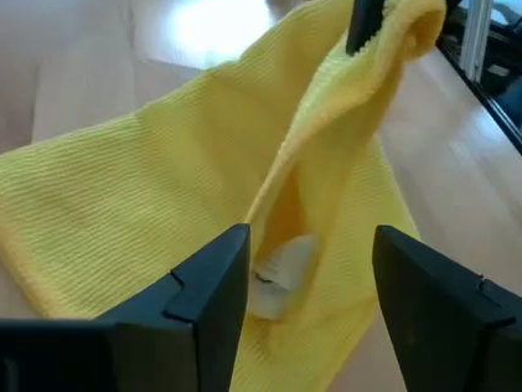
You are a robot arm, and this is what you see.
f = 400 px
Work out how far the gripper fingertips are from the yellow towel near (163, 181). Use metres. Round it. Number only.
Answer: 0.10
